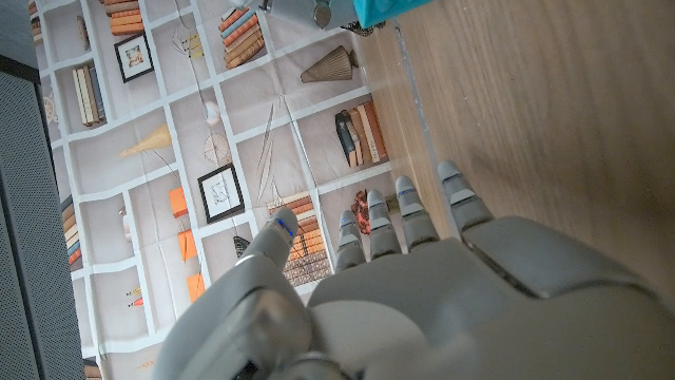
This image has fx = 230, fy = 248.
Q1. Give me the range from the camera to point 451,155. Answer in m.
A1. About 0.226 m.

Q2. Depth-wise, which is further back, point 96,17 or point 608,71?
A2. Point 96,17.

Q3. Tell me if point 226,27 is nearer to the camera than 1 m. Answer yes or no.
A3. Yes.

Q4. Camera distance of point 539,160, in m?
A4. About 0.126 m.

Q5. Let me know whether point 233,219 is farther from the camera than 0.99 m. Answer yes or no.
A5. No.

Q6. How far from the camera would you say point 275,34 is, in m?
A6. About 0.570 m.

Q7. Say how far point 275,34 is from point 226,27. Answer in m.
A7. About 0.133 m.

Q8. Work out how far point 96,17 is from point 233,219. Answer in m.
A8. About 0.662 m.

